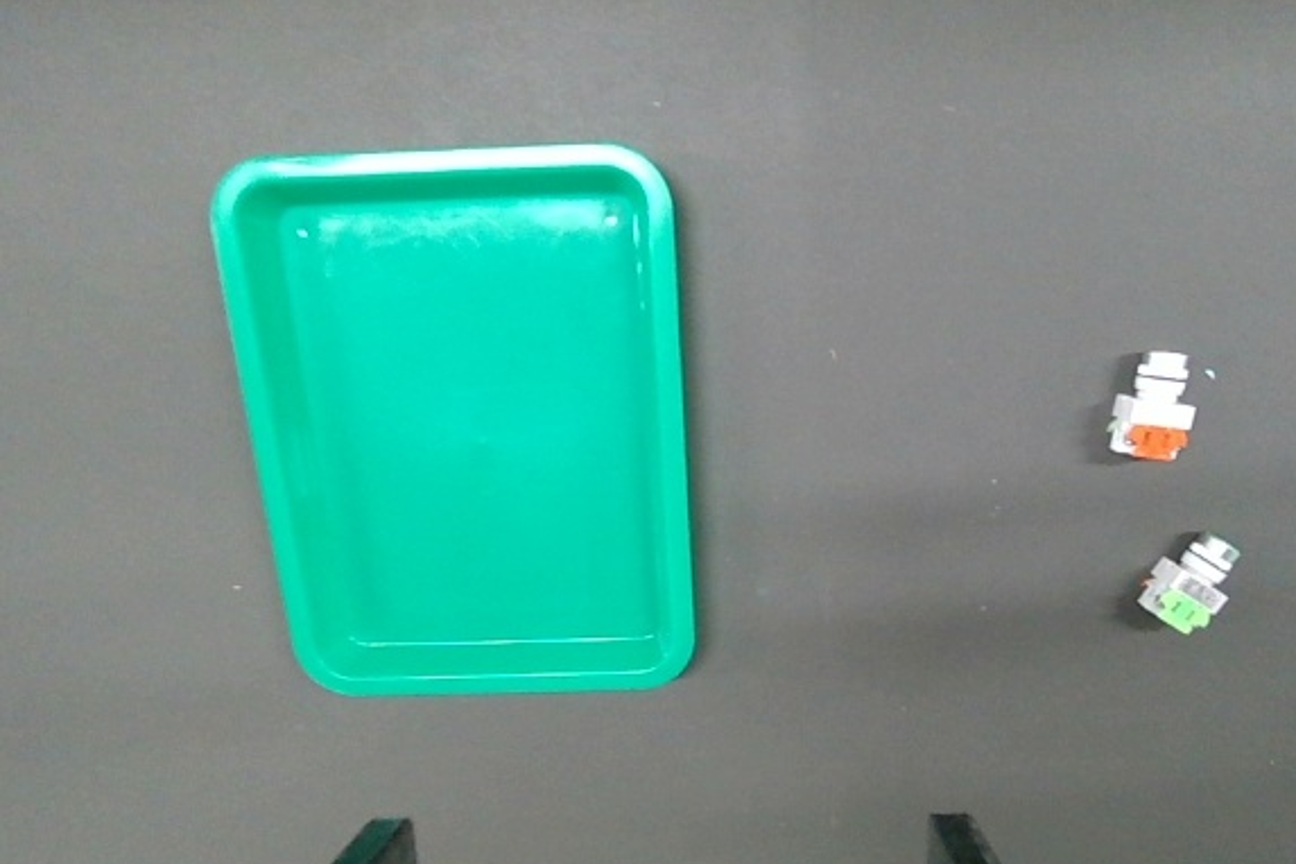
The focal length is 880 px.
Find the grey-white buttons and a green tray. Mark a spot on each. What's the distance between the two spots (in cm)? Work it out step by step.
Grey-white buttons: pixel (1156, 412), depth: about 52.1 cm
Green tray: pixel (462, 421), depth: about 55.3 cm
Gap across the image: about 42.4 cm
Depth gap = 55.3 - 52.1 = 3.2 cm
Distance = sqrt(gap across the image^2 + depth gap^2) = sqrt(42.4^2 + 3.2^2) = 42.5 cm
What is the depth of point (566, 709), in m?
0.614
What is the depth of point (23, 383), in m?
0.551
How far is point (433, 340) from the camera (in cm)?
53.9
